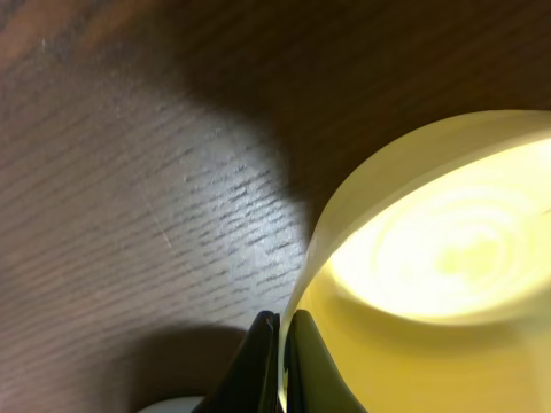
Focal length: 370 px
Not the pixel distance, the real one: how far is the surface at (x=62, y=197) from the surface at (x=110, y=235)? From the surface at (x=62, y=197) to the surface at (x=110, y=235) it is 2cm.
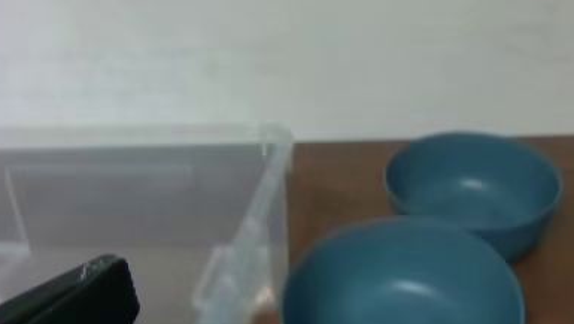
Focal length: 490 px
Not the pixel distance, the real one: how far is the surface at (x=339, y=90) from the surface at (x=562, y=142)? From the surface at (x=339, y=90) to the surface at (x=562, y=142) it is 30cm.
